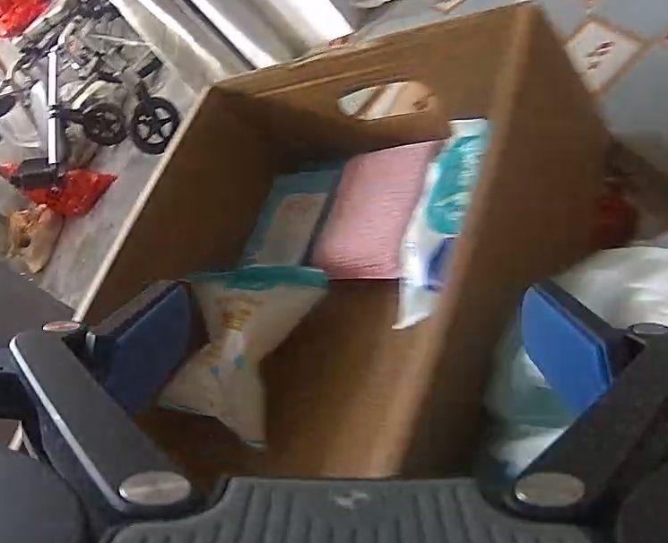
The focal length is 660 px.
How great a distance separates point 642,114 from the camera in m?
0.401

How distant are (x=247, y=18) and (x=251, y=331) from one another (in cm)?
140.9

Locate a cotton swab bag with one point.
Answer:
(246, 333)

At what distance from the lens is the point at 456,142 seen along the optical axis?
0.430 metres

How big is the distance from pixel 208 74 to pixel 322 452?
5.369 ft

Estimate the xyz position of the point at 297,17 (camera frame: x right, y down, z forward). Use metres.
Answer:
(-0.099, -0.659, 1.668)

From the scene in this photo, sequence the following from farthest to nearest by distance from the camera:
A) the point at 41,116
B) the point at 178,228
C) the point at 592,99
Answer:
the point at 41,116 > the point at 178,228 > the point at 592,99

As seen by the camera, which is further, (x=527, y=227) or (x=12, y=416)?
(x=527, y=227)

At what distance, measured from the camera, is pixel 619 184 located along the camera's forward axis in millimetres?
390

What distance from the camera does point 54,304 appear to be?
4.762ft

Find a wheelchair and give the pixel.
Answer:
(93, 90)

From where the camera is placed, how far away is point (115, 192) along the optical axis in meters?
2.082

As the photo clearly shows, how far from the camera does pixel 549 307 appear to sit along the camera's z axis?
12.0cm

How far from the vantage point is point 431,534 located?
5.8 centimetres

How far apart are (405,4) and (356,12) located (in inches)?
5.65

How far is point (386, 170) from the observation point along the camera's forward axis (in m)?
0.475

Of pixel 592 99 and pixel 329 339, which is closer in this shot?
pixel 592 99

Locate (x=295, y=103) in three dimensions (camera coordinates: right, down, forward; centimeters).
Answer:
(-3.0, -12.9, 50.6)

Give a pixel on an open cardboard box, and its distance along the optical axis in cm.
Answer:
(533, 90), 32.3 cm

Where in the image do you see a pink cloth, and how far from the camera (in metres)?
[369,200], 0.471 metres

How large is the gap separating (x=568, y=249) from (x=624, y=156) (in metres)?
0.096
